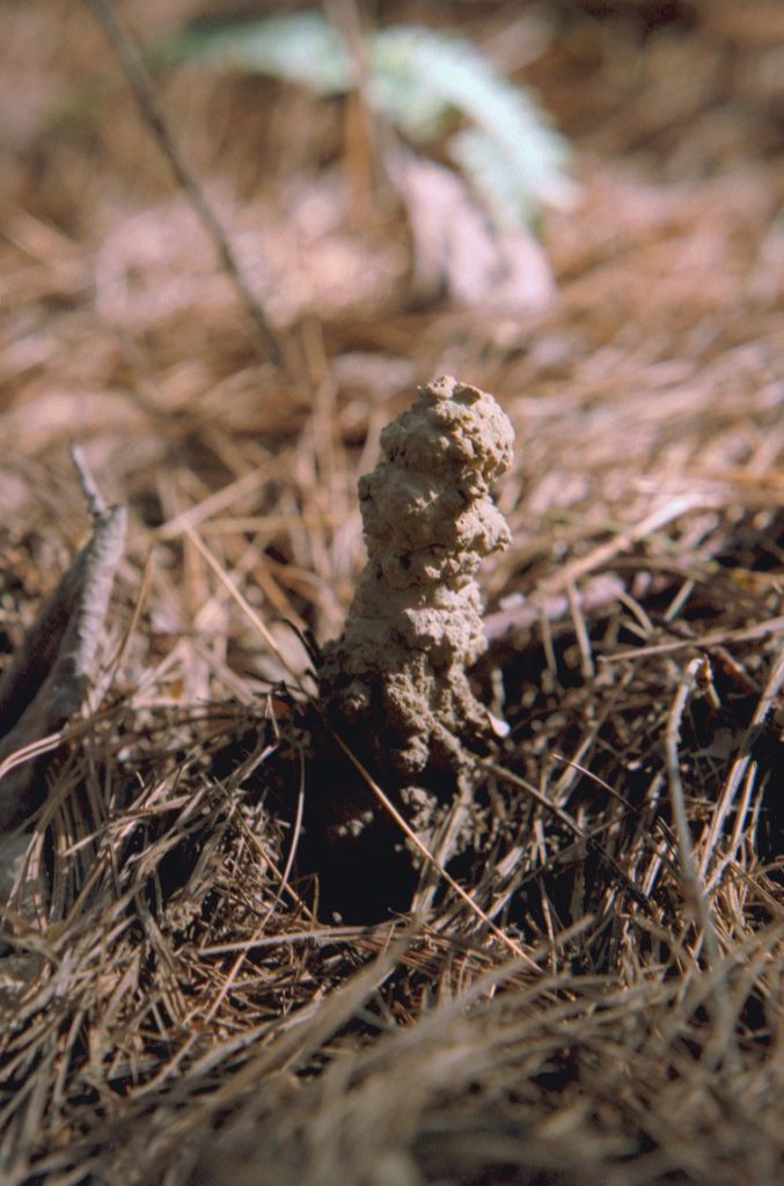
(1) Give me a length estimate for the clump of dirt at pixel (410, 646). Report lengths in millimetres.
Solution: About 94 mm
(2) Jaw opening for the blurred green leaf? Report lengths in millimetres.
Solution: About 33 mm
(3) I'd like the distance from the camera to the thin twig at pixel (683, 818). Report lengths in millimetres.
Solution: About 196 mm
